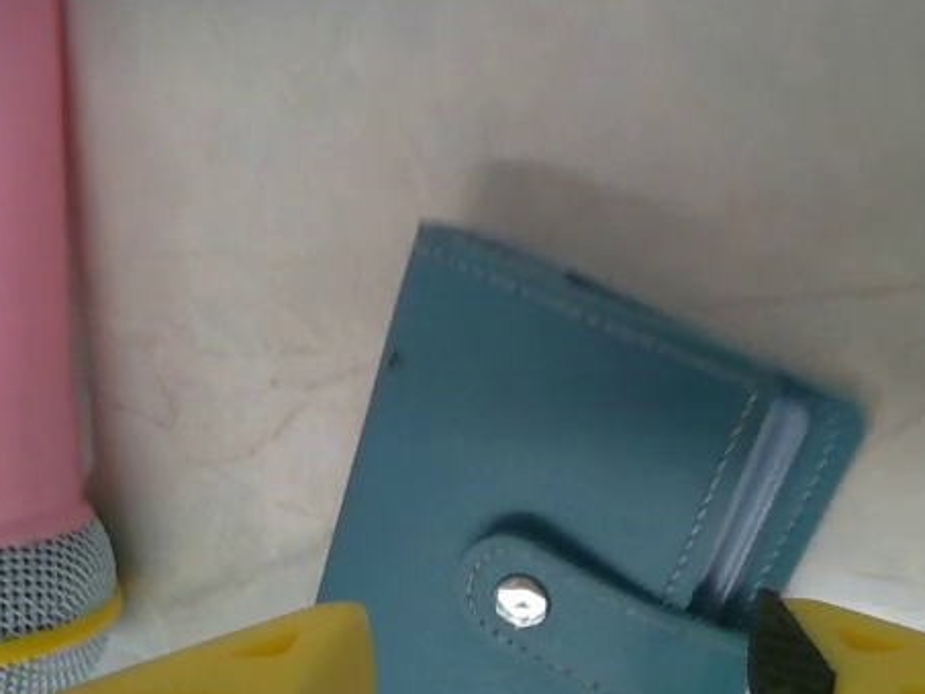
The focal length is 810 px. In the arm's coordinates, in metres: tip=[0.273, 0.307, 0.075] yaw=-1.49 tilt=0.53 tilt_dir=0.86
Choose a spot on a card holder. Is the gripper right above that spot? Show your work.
Card holder: at (562, 462)
Spot straight below the gripper: (654, 538)
Gap right in the image ≈ -0.015 m
Gap up in the image ≈ 0.012 m
Image right, in the arm's axes = (cos(yaw), sin(yaw)) = (cos(-1.49), sin(-1.49)) = (0.081, -0.997)
Image up, in the arm's axes = (-sin(yaw), cos(yaw)) = (0.997, 0.081)
Move = gap right × image right + gap up × image up = -0.015 × (0.081, -0.997) + 0.012 × (0.997, 0.081) = (0.011, 0.016) m
Target = tip + move = (0.273, 0.307) + (0.011, 0.016) = (0.284, 0.323) m
Length of the move = √(0.011² + 0.016²) = 0.019 m
Lined up (within 0.02 m)? 0.019 < 0.02, so yes
